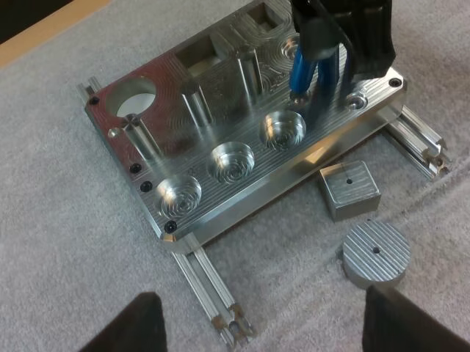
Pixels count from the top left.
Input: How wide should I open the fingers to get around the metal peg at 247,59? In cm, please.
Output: 1.6cm
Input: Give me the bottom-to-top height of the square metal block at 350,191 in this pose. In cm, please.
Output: 3.0cm
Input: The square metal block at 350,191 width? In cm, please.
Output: 4.2cm
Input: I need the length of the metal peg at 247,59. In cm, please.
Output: 4.8cm
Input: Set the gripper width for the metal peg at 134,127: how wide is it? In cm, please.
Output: 1.7cm
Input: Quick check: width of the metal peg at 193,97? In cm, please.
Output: 1.6cm
